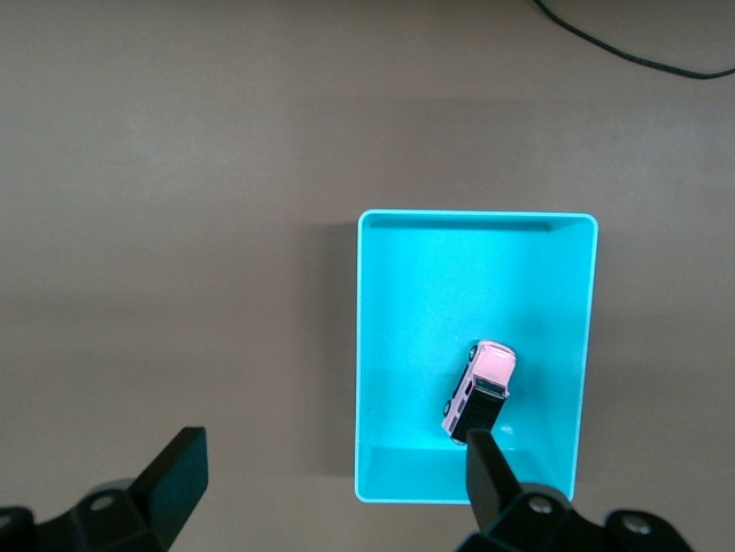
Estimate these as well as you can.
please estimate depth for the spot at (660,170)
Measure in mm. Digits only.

534

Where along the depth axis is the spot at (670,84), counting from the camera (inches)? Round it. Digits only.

20

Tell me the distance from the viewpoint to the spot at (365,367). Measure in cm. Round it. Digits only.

57

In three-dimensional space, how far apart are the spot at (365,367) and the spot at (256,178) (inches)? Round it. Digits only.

11

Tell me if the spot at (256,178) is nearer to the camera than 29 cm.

no

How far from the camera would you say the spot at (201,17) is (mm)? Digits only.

515

